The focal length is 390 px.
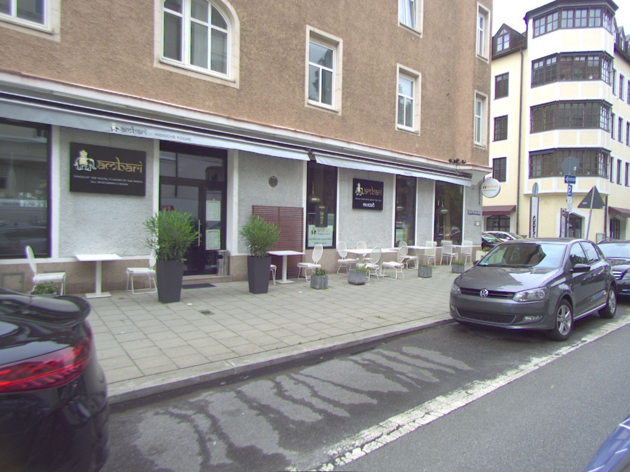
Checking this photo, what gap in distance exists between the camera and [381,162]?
12.4m

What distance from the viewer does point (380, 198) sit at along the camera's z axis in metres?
12.7

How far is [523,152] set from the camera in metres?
29.0

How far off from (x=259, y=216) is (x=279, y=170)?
1414 millimetres

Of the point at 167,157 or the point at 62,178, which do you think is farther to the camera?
the point at 167,157

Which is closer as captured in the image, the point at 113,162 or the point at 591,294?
the point at 591,294

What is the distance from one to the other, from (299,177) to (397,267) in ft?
15.7

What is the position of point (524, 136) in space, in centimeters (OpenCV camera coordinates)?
(1564, -719, 2903)

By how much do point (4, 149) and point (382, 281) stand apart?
11235 mm

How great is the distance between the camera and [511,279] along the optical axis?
224 inches

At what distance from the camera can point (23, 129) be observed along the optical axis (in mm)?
8931

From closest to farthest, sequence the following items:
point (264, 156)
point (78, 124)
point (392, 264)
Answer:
point (78, 124) → point (264, 156) → point (392, 264)

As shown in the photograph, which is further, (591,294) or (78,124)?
(78,124)

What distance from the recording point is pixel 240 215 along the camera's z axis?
9720mm

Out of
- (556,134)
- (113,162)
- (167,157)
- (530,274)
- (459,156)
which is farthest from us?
(556,134)

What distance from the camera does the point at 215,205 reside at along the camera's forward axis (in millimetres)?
9721

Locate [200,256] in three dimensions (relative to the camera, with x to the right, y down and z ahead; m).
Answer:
(-2.75, 0.47, 9.41)

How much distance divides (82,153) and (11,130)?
2933mm

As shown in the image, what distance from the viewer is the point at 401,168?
13.0 m

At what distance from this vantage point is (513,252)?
7.64m

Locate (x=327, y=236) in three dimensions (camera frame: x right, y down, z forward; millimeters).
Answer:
(355, 5, 11515)

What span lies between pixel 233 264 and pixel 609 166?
29506 mm

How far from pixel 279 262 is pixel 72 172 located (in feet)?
16.1
